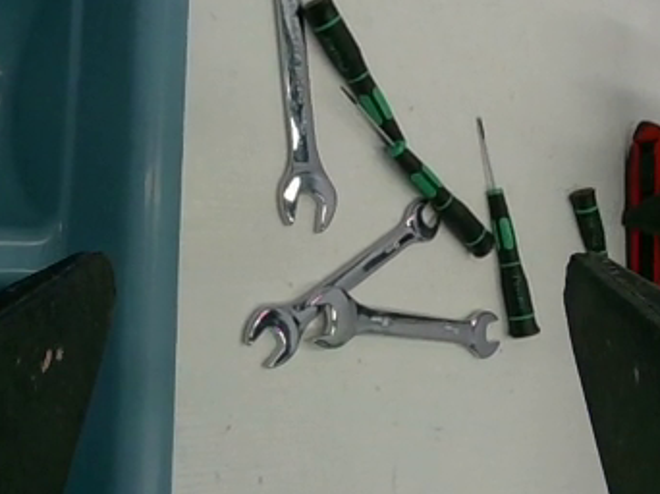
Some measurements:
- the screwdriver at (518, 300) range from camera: 19.1 in.
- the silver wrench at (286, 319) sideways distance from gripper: 1.3 in left.
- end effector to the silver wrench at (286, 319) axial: 4.1 in.
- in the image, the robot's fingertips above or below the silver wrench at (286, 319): Above.
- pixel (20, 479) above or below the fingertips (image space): Below.
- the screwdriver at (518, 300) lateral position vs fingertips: 4.1 in right.
